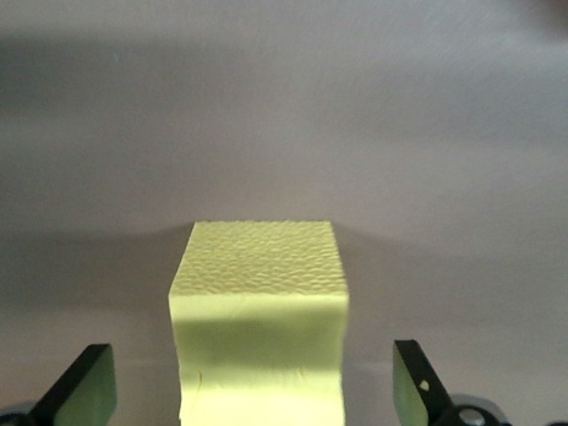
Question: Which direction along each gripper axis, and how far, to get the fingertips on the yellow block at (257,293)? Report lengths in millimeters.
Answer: 1 mm right, 24 mm up, 11 mm back.

